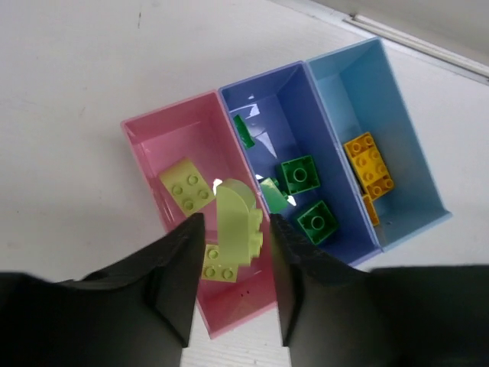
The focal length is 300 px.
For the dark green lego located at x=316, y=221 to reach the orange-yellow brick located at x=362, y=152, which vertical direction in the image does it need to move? up
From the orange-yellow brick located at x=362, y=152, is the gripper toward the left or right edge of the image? left
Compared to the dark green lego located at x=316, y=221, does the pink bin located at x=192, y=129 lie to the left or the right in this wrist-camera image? left
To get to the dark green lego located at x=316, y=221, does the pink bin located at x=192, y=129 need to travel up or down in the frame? down
